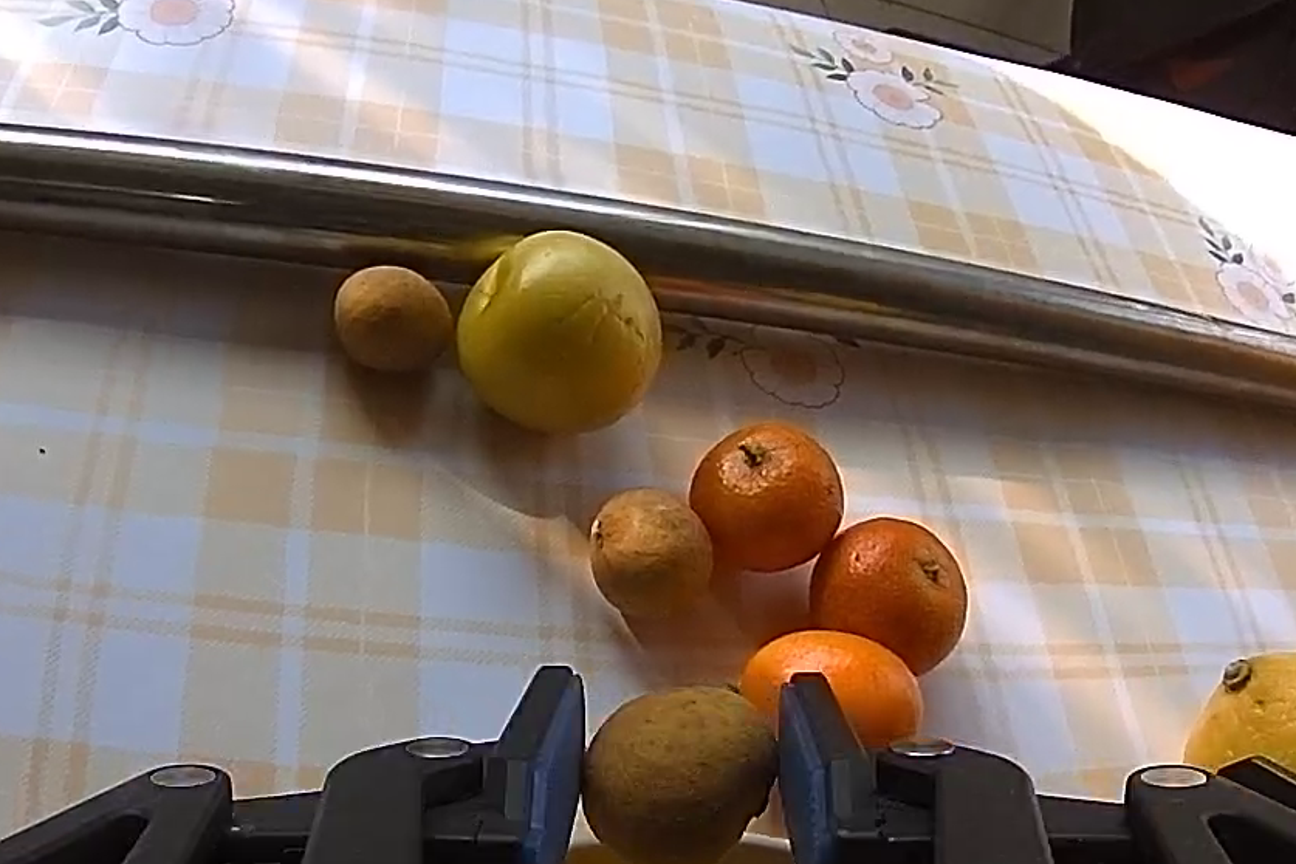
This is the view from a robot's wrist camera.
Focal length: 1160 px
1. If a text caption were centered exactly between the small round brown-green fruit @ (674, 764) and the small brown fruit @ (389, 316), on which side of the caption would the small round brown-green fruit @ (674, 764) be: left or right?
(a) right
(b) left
a
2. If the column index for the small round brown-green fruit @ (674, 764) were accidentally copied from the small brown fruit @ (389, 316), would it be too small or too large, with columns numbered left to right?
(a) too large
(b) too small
b
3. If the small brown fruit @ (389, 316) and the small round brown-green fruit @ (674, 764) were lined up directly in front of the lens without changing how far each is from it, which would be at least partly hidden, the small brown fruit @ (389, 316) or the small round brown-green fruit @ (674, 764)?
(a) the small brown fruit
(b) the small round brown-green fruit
a
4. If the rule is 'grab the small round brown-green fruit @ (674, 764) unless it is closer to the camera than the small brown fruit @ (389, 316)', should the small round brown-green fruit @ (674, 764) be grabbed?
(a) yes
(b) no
b
